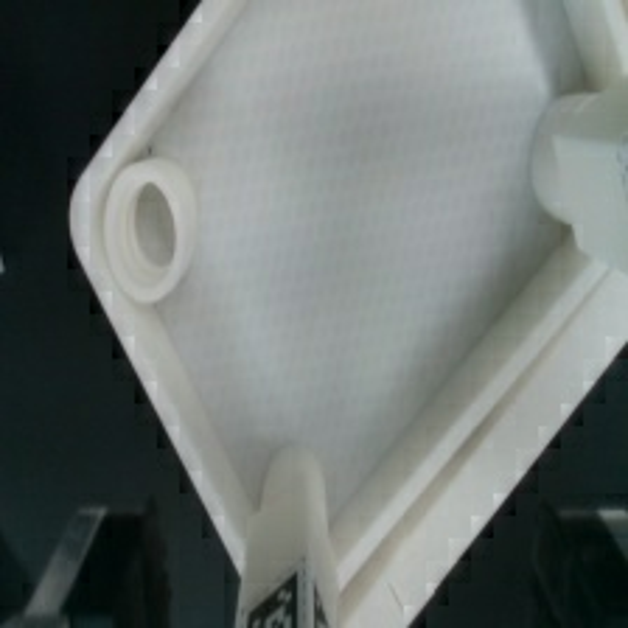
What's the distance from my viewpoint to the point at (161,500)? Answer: approximately 0.232 m
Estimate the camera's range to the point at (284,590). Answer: approximately 0.161 m
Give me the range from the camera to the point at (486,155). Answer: approximately 0.212 m
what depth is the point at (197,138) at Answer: approximately 0.207 m
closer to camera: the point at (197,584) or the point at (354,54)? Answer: the point at (354,54)
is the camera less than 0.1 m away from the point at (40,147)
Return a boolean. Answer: false
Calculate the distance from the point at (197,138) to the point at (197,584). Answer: approximately 0.132 m
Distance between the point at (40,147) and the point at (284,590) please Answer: approximately 0.162 m
